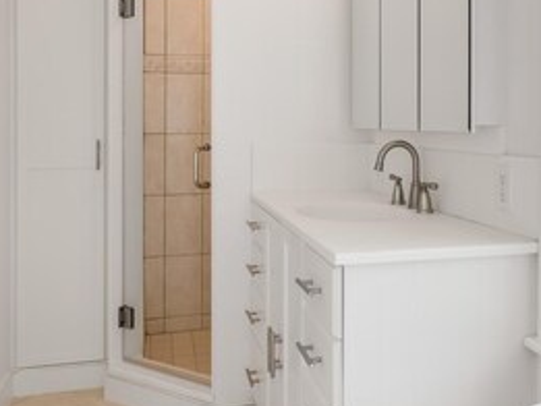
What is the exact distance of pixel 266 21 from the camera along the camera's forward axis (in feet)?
8.27

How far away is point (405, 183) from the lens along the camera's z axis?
2.38 meters

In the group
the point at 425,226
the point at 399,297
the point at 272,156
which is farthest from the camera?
the point at 272,156

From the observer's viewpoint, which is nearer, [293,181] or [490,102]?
[490,102]

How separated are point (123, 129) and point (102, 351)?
42.1 inches

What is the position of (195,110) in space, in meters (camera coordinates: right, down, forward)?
(-0.31, -0.39, 2.74)

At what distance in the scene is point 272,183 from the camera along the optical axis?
2.61m

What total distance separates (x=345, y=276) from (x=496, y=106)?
2.12 feet

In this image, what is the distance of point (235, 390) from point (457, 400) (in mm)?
1314

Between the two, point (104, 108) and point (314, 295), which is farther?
point (104, 108)

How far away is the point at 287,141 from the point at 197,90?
0.45 metres

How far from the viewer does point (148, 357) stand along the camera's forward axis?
2.98 meters

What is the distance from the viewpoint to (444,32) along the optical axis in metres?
1.80

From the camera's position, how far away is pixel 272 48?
2.54 metres

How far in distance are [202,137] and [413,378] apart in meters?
1.53

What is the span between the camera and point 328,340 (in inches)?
59.4

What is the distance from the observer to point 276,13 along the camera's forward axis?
252cm

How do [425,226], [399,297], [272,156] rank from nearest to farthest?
1. [399,297]
2. [425,226]
3. [272,156]

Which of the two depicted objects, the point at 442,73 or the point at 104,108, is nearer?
the point at 442,73

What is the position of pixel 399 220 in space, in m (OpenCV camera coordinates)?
(0.40, 0.05, 2.01)

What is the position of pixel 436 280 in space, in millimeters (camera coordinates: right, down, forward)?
(380, 173, 1485)

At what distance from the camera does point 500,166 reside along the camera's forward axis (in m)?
1.69

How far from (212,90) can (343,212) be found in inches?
28.1
